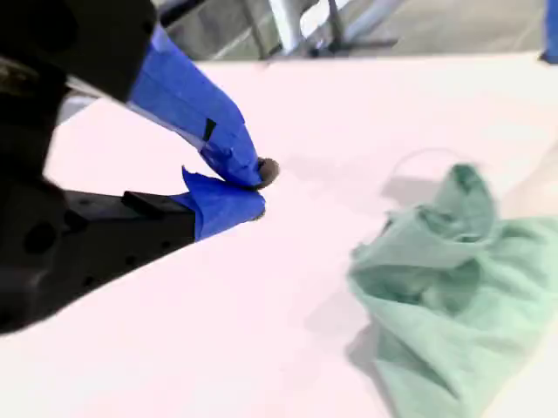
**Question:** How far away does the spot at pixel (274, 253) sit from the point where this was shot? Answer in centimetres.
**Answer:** ~32.0 centimetres

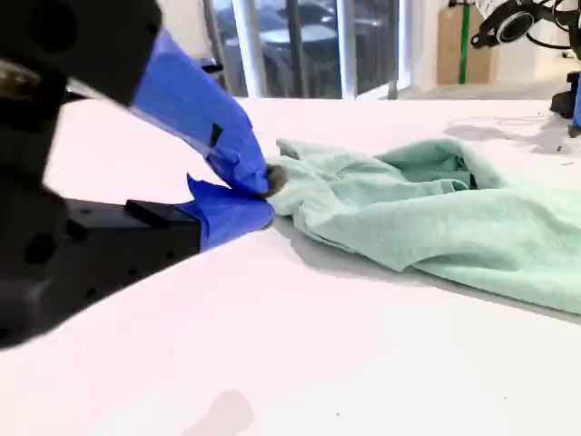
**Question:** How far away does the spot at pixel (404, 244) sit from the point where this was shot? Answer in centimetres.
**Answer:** ~19.9 centimetres

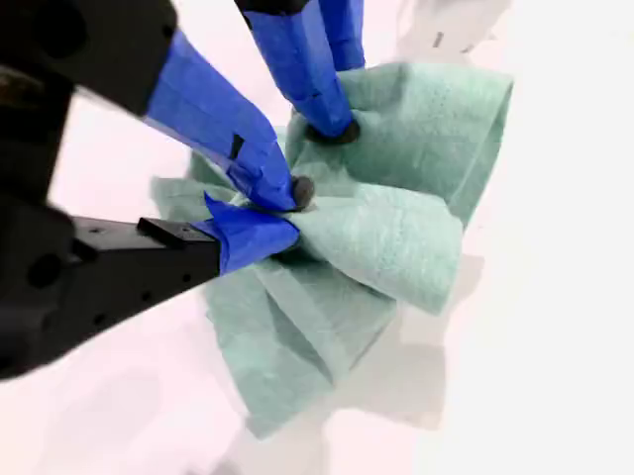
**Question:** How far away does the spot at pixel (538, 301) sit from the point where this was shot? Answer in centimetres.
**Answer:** ~18.0 centimetres

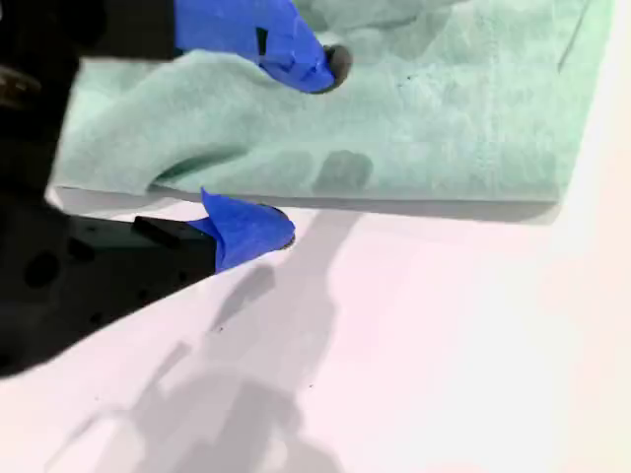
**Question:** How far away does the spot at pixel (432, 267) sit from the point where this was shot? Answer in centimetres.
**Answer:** ~15.5 centimetres

